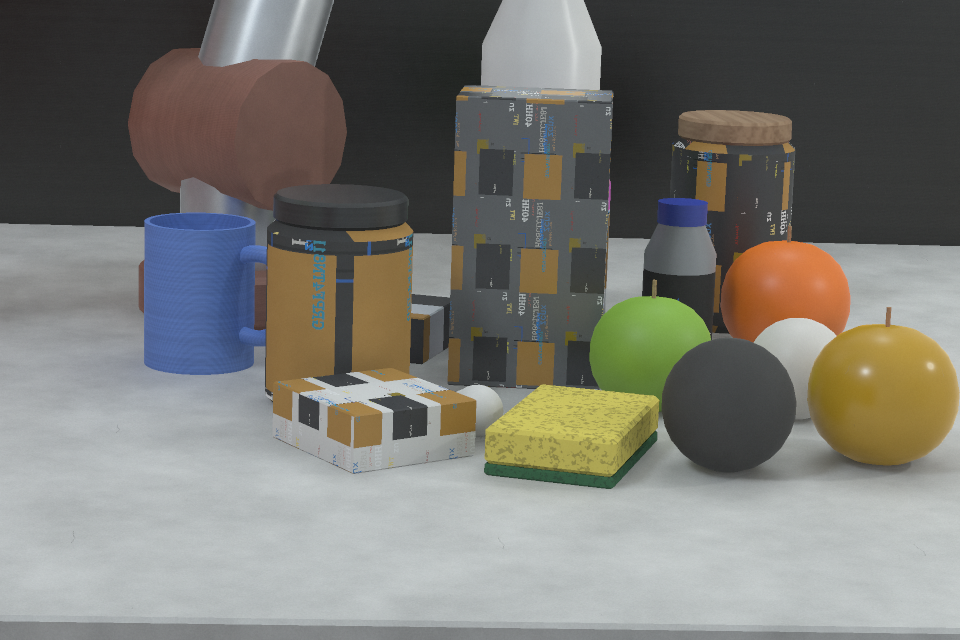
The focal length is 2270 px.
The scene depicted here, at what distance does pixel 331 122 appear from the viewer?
4.823 feet

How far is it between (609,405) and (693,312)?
109 millimetres

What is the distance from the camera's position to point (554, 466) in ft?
3.687

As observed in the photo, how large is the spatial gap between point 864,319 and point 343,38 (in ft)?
1.643

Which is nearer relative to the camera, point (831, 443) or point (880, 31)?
point (831, 443)

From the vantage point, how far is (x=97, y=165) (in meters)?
1.814

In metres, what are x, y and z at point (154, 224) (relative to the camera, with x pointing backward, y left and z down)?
(-1.352, 0.194, -0.057)

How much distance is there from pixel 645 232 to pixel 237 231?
1.953 ft

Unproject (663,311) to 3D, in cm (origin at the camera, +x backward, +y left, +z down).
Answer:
(-125.3, -10.1, -0.5)

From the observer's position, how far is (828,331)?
125.7cm

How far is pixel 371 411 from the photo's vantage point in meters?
1.132

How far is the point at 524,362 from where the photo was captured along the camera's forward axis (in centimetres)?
131.7

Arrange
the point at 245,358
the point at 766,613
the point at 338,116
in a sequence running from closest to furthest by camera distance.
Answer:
the point at 766,613
the point at 245,358
the point at 338,116

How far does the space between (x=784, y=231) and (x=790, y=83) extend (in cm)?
36.7

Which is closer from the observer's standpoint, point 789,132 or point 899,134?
point 789,132

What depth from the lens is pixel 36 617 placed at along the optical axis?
0.911 metres

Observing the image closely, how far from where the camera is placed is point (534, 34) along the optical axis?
1.406 metres
